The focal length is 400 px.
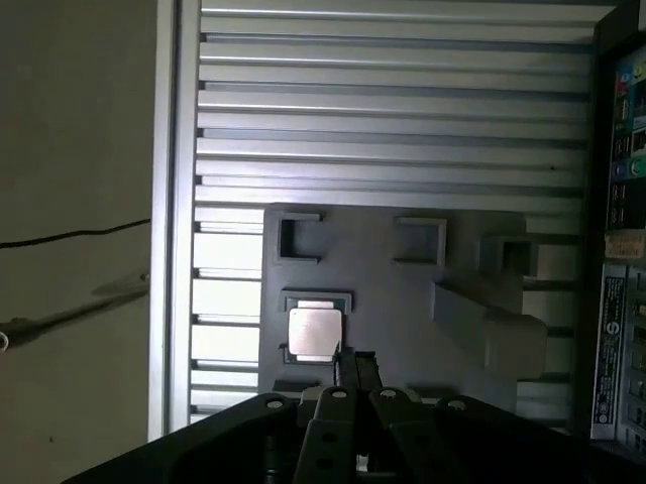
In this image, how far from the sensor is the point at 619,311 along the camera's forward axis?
31.3 centimetres

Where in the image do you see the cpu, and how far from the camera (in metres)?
[313,333], 0.318 metres

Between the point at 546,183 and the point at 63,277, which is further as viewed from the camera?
the point at 63,277

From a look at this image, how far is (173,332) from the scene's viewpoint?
34.6 cm

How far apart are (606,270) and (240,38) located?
0.353 metres

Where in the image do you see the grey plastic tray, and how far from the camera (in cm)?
(393, 283), 33.1 cm

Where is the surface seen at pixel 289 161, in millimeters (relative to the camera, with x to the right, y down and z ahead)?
(-29, -71, 335)

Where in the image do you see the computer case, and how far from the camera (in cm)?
[618, 252], 29.8 cm

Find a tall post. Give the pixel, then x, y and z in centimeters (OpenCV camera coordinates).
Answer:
(474,318), at (8.4, 4.0, 22.2)

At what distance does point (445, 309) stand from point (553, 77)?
0.215 metres

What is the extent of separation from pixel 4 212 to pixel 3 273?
0.183 m

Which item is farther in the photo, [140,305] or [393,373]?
[140,305]

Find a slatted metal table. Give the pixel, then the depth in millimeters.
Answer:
(384, 121), 333 millimeters

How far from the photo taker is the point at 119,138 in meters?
1.162

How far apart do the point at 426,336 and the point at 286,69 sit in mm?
252

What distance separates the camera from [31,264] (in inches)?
46.21

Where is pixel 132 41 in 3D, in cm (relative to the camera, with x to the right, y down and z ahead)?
(-55.8, -59.9, 115.2)

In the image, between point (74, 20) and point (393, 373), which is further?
point (74, 20)

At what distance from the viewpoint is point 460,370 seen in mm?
333

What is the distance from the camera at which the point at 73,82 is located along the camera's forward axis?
115.7 cm

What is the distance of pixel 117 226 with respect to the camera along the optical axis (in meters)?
1.165

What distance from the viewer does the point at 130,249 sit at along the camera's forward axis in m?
1.172
